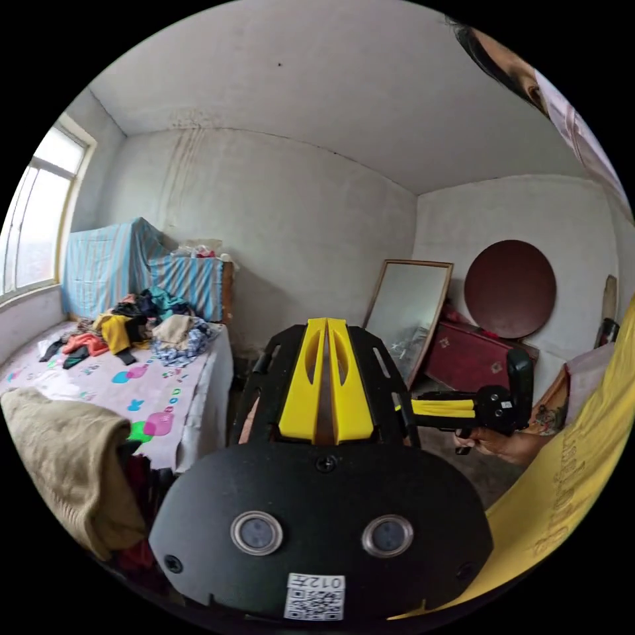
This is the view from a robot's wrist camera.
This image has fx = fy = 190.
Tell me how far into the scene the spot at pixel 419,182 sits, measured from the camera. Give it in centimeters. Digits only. 223.0
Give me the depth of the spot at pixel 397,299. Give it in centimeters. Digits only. 235.1
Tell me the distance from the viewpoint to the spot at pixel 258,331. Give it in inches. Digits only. 86.5
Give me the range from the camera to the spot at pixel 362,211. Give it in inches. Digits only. 90.5
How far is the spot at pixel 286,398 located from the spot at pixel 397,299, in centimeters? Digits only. 253.8
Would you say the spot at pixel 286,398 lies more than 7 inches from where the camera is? no
